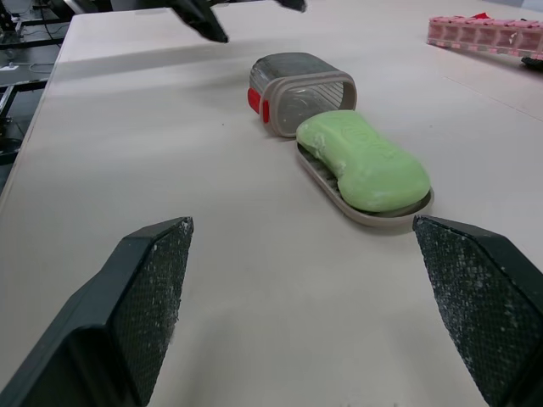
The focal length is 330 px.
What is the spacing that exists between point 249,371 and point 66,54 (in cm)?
46.7

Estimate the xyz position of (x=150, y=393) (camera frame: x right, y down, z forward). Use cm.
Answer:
(-2.7, 4.1, 7.1)

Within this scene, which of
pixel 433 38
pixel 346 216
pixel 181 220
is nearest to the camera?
pixel 181 220

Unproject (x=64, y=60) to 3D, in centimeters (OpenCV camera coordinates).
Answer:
(-25.2, -17.4, 39.4)

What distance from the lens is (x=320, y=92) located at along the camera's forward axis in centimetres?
22.6

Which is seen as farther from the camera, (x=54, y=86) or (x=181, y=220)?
(x=54, y=86)

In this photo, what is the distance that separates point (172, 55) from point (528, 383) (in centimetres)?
42.8

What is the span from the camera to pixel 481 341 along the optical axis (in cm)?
7.0

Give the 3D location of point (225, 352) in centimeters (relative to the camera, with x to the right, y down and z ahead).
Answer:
(-1.7, 5.1, 11.3)

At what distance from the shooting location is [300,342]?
0.12 m

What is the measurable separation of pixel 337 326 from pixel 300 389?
1.04 inches

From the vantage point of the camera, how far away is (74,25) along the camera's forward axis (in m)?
0.52

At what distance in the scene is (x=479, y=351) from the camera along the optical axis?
0.07m

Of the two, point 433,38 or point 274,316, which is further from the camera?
point 433,38

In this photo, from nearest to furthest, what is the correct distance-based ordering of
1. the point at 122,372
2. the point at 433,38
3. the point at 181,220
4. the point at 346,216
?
1. the point at 122,372
2. the point at 181,220
3. the point at 346,216
4. the point at 433,38

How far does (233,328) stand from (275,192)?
0.09 m

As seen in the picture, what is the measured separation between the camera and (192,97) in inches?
11.55

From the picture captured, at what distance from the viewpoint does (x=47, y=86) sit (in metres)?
0.33

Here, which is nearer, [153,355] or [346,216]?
[153,355]

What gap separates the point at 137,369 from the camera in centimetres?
6.5

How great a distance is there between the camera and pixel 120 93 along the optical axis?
31.4 cm

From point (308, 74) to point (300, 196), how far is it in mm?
93

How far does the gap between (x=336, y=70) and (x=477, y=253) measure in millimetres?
189
